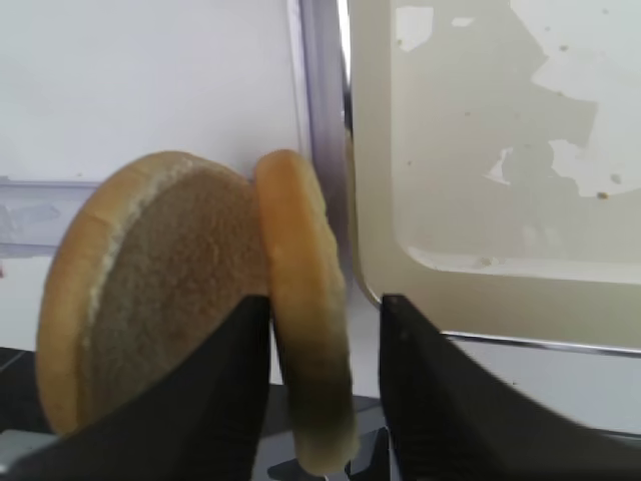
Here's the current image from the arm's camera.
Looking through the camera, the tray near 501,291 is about 17.0 centimetres away.
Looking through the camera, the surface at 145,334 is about 12.4 centimetres away.
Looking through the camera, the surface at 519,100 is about 14.8 centimetres away.
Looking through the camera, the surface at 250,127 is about 17.4 centimetres away.
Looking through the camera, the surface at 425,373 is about 8.1 centimetres away.
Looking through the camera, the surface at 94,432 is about 6.4 centimetres away.
